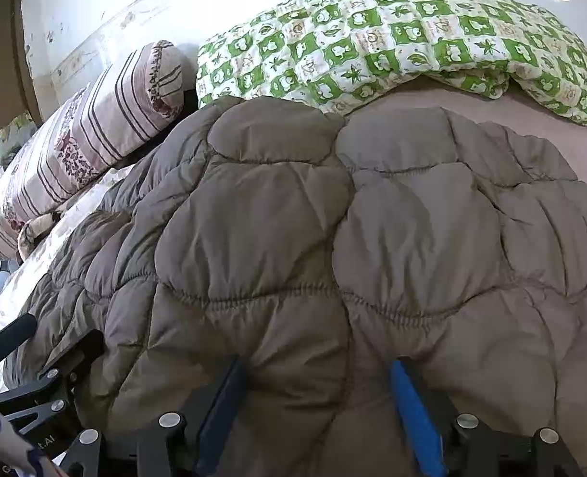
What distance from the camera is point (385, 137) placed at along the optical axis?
198 mm

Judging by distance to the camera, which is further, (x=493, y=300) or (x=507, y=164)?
(x=507, y=164)

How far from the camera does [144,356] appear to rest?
0.117 m

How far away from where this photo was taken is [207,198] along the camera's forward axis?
16.3 centimetres

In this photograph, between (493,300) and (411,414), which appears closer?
(411,414)

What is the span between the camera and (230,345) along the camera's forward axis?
0.121 meters

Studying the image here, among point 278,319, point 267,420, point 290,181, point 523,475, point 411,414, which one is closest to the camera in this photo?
point 523,475

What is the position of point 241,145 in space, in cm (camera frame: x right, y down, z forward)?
(-3.6, -6.4, 19.3)

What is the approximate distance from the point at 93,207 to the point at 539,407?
2.412 feet

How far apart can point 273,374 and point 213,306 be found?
0.041m

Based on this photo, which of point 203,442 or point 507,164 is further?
point 507,164

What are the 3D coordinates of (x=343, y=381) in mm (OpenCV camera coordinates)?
(21, 59, 111)

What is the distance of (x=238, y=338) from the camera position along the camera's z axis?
0.121 m

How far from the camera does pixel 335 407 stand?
0.107 metres

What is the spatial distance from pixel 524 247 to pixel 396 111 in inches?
5.88

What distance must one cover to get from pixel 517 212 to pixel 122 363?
0.230 meters

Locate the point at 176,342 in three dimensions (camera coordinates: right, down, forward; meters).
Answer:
(-0.053, 0.044, 0.118)

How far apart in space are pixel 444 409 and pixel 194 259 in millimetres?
125

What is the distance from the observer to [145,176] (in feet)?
0.845

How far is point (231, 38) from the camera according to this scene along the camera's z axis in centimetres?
41.6

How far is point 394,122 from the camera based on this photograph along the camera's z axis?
0.679 feet

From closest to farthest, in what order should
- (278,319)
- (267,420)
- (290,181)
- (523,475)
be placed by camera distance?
(523,475), (267,420), (278,319), (290,181)

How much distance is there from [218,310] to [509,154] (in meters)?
0.239
